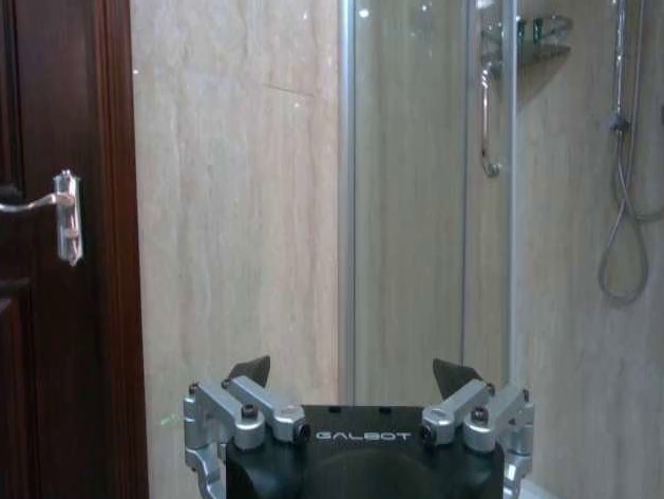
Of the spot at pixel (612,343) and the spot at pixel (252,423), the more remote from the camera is the spot at pixel (612,343).
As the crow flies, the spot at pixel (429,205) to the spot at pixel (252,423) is 0.660 m.
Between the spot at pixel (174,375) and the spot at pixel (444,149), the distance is 0.678 m.
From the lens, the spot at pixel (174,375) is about 0.748 m away.
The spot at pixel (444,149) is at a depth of 0.697 m.
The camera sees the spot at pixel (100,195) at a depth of 0.664 m.
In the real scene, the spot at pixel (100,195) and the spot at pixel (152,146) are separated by 0.120 m, point to point.
